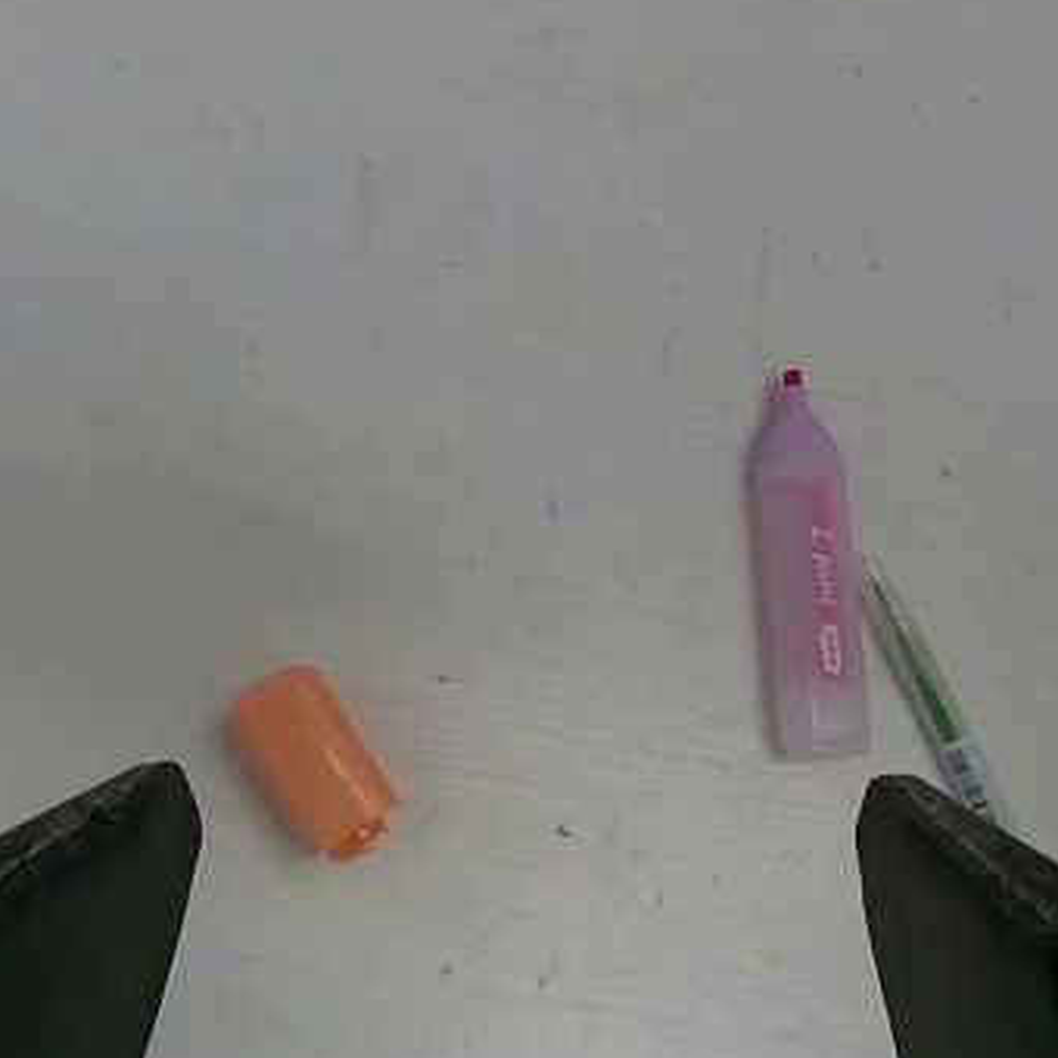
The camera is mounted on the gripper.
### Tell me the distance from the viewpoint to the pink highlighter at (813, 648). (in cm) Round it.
31 centimeters

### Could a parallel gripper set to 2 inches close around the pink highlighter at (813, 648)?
yep

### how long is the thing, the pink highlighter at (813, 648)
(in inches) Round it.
4 inches

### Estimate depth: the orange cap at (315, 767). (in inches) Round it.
11 inches

